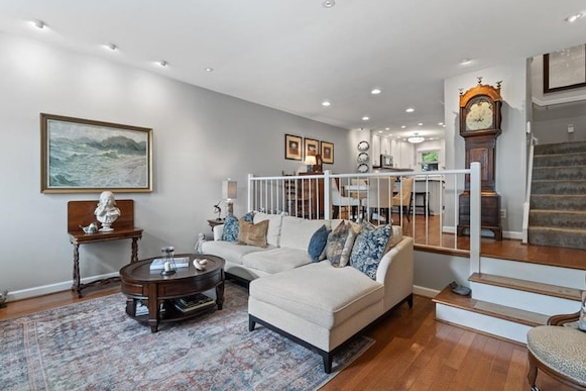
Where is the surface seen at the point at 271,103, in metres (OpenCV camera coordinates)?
(-0.42, -1.84, 5.70)

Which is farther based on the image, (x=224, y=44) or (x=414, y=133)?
(x=414, y=133)

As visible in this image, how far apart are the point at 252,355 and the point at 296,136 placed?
507 cm

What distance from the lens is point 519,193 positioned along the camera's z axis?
3.77m

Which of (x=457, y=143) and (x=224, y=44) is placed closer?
(x=224, y=44)

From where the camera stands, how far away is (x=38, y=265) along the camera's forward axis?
11.3ft

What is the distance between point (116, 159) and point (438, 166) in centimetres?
896

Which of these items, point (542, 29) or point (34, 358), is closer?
point (34, 358)

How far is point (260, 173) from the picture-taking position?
5775 millimetres

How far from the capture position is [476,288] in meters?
2.62

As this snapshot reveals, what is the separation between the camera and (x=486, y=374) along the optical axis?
185 cm

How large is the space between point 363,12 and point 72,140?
370cm

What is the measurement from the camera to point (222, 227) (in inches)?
165

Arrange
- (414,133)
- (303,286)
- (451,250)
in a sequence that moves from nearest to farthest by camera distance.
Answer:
(303,286)
(451,250)
(414,133)

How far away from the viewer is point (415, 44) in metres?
3.28

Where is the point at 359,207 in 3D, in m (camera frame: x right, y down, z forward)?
(1.11, 0.20, 4.66)

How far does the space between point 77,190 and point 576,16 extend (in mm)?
5818

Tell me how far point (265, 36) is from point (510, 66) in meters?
3.35

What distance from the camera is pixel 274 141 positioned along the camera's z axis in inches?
238

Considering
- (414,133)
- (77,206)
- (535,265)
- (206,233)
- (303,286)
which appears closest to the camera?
(303,286)

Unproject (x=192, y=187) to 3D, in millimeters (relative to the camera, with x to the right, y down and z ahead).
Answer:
(-1661, -135, 4755)

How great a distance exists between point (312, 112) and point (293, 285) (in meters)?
4.90

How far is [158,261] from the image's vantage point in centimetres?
288
